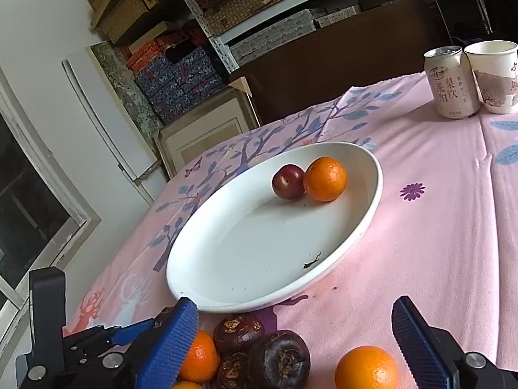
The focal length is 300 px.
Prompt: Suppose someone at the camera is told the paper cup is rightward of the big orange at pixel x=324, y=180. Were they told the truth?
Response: yes

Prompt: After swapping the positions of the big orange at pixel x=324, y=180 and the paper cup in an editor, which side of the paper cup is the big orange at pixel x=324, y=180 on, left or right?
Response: right

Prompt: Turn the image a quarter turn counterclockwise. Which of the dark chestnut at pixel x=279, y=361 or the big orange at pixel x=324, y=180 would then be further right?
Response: the dark chestnut

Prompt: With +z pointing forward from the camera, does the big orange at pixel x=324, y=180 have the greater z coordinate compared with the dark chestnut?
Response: yes

